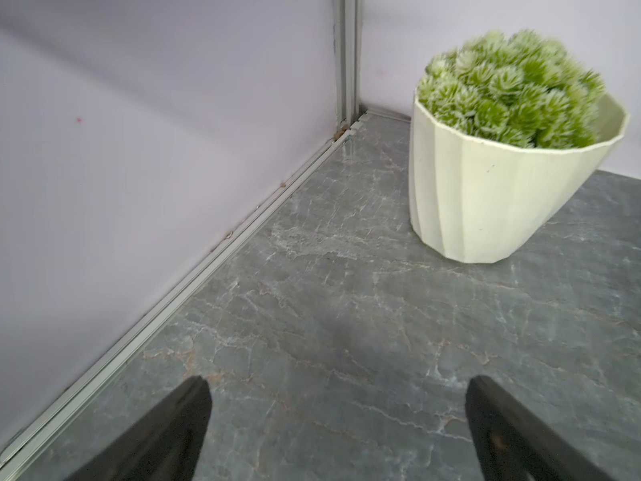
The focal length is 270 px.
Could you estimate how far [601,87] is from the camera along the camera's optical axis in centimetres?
17.3

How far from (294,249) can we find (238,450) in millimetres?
158

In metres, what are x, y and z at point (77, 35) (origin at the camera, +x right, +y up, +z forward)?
(-0.155, 0.123, 0.180)

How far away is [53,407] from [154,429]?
0.226 meters

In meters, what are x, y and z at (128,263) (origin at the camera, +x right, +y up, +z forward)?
(-0.174, -0.019, 0.257)

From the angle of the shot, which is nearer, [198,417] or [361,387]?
[198,417]

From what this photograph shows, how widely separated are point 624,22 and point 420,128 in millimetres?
281

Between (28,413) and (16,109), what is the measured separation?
21.4cm

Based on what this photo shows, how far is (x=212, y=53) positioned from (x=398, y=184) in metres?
0.231

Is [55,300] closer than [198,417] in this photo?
No

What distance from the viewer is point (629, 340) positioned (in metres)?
0.193

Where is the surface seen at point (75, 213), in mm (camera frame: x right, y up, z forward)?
(-182, 19, 211)

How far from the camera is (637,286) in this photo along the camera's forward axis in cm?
21.7

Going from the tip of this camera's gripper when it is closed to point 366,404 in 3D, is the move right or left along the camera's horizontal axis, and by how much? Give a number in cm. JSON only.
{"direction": "right", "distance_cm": 2.7}

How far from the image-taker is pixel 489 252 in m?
0.223

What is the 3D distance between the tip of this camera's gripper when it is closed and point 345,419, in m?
0.107

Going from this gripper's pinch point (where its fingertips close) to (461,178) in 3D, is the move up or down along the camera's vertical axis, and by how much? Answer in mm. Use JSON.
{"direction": "up", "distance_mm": 88}

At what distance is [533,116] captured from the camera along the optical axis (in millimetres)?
149

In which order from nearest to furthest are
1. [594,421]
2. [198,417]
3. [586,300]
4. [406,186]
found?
[198,417], [594,421], [586,300], [406,186]

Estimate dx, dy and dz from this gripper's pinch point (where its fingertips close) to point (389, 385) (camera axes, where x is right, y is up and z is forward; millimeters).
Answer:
(45, -47, 95)

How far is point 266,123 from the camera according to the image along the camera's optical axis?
34.0 cm

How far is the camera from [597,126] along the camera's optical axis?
0.176 metres

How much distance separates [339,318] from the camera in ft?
0.745

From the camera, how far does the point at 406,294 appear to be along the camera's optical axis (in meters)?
0.234

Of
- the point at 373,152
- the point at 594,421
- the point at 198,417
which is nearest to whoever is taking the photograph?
the point at 198,417

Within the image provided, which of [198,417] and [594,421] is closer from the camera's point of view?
[198,417]

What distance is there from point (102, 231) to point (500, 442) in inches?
11.15
